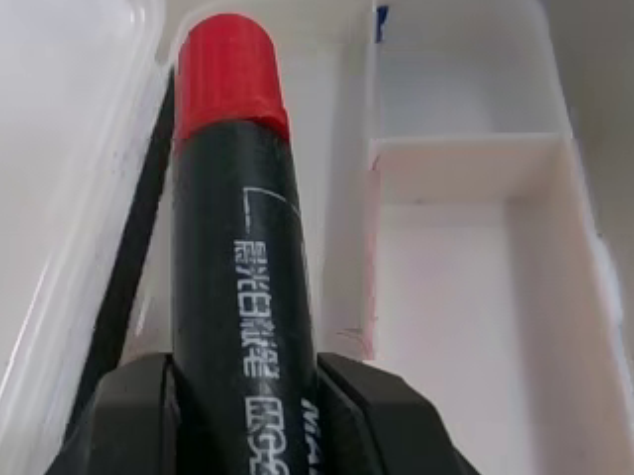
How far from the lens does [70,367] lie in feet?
0.438

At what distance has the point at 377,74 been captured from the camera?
0.208m

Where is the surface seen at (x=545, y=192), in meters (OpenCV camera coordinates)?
(0.046, -0.009, 0.172)

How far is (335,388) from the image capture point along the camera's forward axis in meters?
0.086

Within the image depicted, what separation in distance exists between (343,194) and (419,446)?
0.108m

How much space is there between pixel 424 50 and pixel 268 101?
0.291 feet

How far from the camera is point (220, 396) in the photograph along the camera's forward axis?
86 mm

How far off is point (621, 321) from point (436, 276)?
33 millimetres

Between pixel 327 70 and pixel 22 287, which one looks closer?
pixel 22 287

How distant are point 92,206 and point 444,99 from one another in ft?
0.293

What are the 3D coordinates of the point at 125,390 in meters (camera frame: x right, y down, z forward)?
(-0.021, 0.017, 0.084)

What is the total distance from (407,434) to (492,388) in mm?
70

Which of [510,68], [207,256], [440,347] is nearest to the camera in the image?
[207,256]

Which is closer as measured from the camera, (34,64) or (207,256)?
(207,256)

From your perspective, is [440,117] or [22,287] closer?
[22,287]

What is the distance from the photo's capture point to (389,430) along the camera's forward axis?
0.074 metres

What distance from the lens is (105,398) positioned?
0.081 metres

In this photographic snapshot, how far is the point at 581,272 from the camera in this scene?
0.510 ft

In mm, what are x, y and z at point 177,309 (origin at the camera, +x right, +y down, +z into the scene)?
(-19, 10, 105)

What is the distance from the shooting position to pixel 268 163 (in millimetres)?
122

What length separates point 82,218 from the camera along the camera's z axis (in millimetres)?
153

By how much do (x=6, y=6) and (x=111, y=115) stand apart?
0.033 metres

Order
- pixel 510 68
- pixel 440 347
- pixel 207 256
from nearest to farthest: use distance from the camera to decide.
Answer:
1. pixel 207 256
2. pixel 440 347
3. pixel 510 68
